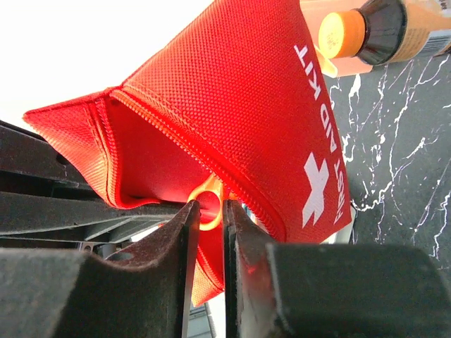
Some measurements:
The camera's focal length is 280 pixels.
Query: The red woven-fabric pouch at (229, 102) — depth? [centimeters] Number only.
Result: 9.7
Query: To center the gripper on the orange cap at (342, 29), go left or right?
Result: right
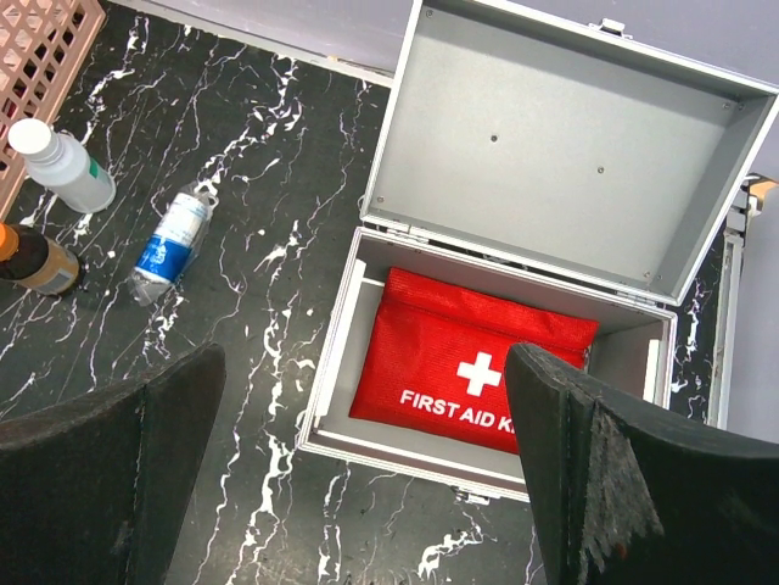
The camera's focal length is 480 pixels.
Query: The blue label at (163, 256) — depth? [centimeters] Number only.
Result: 41.4
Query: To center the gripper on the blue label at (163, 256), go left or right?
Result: left
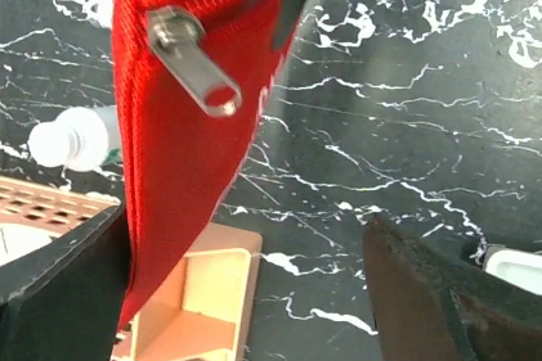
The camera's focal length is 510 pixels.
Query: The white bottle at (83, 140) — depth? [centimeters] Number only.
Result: 34.4
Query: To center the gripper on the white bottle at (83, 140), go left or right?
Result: left
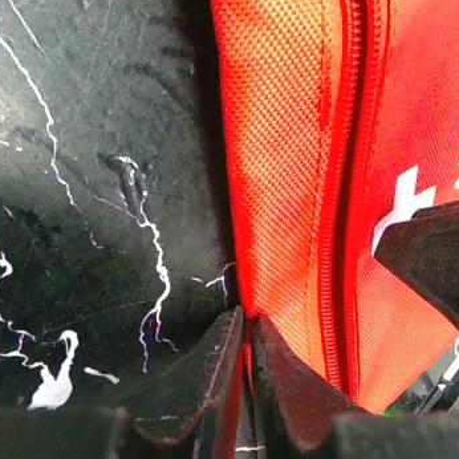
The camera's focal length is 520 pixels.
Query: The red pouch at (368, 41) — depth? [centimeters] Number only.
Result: 11.9
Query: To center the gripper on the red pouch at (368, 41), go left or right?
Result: right
